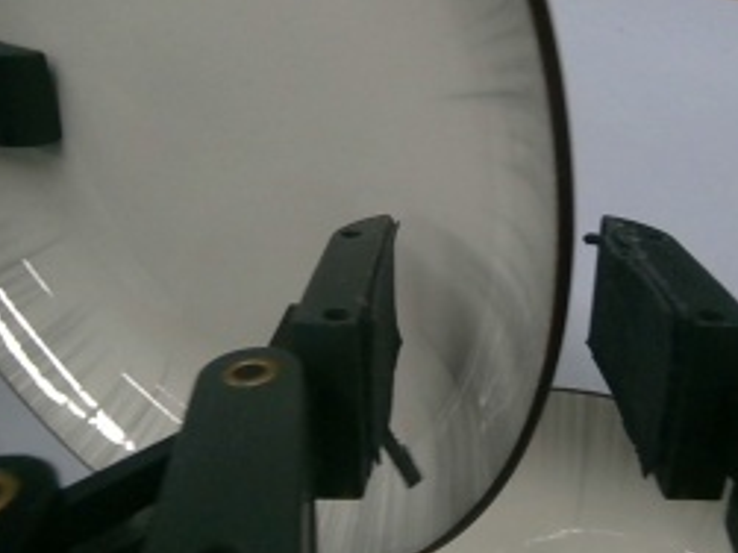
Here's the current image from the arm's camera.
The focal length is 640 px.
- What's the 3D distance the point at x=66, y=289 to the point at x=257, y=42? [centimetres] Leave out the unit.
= 9.0
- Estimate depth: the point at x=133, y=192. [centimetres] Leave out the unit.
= 16.9
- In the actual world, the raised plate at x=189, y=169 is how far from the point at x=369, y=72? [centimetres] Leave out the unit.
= 5.5
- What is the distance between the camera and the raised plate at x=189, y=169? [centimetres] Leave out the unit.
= 15.9
